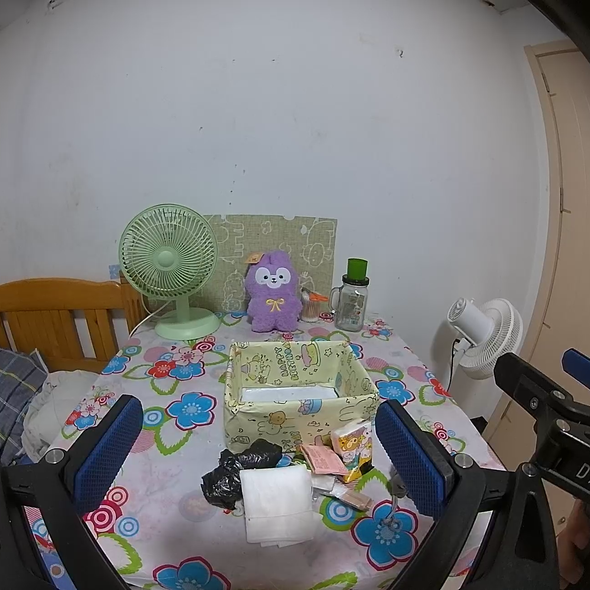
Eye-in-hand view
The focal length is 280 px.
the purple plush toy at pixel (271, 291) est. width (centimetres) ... 12.8
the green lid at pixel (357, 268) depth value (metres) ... 0.652
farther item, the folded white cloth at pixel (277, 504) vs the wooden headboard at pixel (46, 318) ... wooden headboard
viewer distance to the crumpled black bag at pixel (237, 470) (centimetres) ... 27.4
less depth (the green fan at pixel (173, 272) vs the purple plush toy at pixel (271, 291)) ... green fan
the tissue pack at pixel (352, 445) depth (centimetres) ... 29.2
